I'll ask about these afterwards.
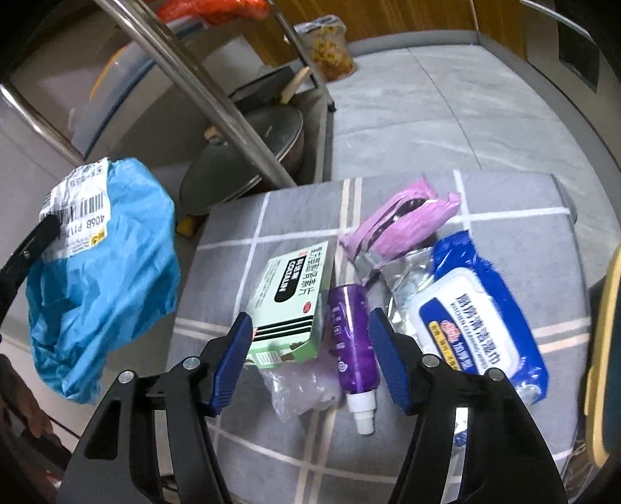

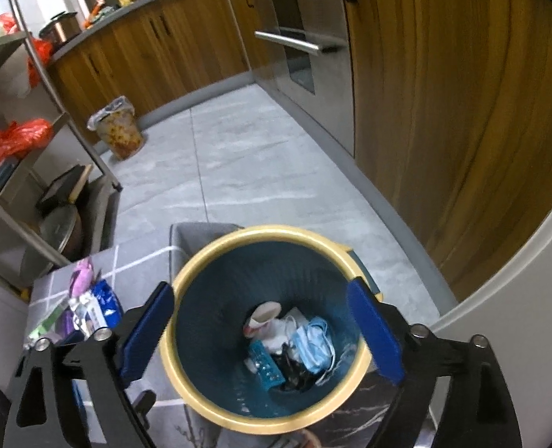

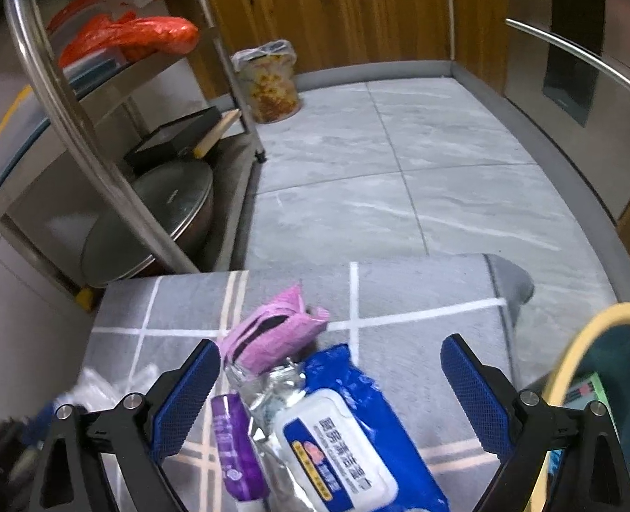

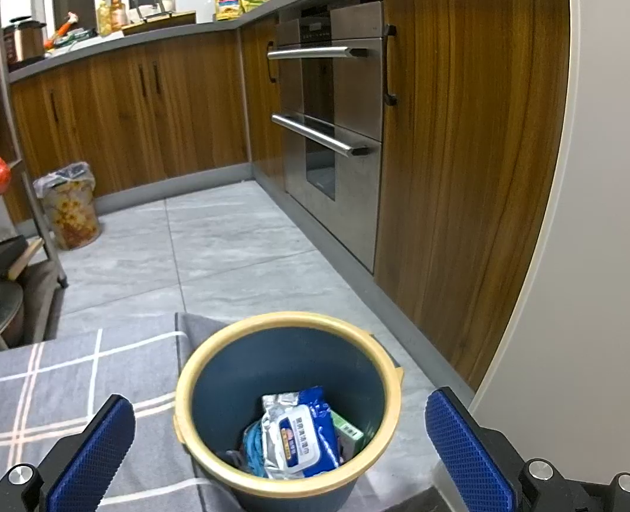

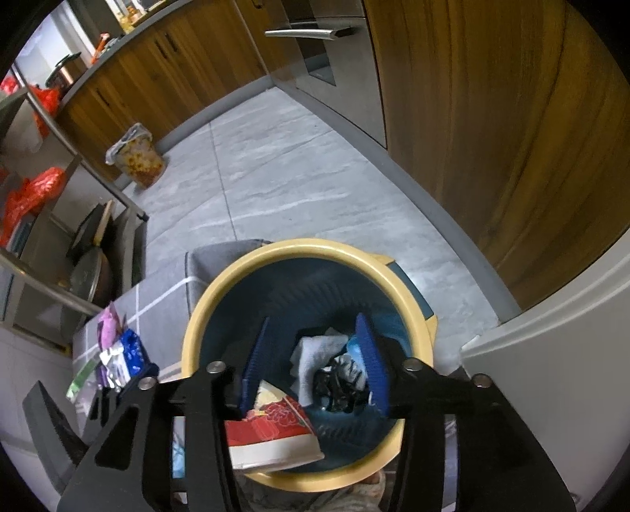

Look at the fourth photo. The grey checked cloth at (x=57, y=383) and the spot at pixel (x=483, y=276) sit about 0.655 metres from each other.
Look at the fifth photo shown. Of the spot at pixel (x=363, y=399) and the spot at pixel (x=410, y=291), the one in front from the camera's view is the spot at pixel (x=410, y=291).
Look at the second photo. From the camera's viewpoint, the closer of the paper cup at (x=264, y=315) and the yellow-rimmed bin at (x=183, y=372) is the yellow-rimmed bin.
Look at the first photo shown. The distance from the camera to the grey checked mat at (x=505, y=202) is 0.180 metres.
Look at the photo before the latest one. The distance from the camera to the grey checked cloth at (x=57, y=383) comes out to 0.408 metres.
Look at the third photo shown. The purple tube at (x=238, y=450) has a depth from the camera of 0.168 metres.
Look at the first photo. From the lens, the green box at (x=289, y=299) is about 0.178 metres away.
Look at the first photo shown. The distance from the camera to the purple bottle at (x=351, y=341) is 0.175 metres.
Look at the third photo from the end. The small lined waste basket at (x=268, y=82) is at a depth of 0.890 metres.
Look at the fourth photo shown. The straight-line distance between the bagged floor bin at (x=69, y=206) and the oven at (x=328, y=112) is 1.013 metres.
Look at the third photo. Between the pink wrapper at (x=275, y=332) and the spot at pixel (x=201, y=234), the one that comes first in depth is the pink wrapper at (x=275, y=332).
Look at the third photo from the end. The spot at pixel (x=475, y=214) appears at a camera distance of 0.560 metres.
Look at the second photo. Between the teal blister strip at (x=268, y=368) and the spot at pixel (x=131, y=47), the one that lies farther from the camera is the spot at pixel (x=131, y=47).
